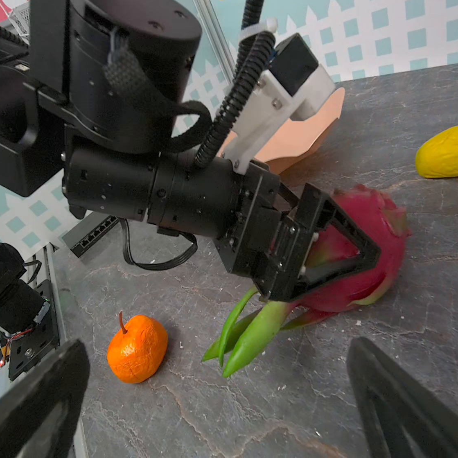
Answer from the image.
Switching this landscape shot to portrait by rotating it 90 degrees to the left, is the dragon fruit at (x=247, y=334) below or above the orange-yellow fruit at (x=138, y=344)?
above
Dragging the mouse pointer from the orange-yellow fruit at (x=138, y=344) to the dragon fruit at (x=247, y=334) in this image, which way would it move, right or left?
right
